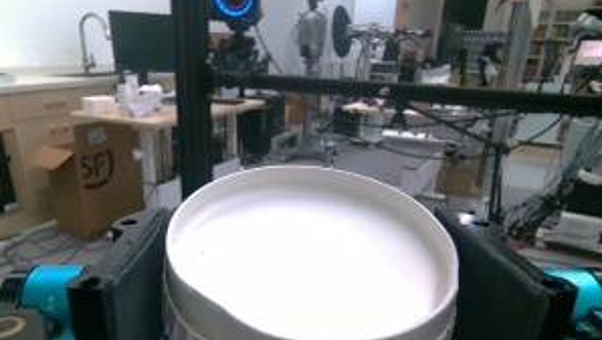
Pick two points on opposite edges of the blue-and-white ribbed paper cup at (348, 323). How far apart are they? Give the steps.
Real span ≈ 5.4 cm
Opposite edges: (167, 320), (451, 326)
Span in the image = √((451 − 167)² + (326 − 320)²) = 284 px
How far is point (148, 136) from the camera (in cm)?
211.9
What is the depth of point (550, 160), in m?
4.32
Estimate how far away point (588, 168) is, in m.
2.47
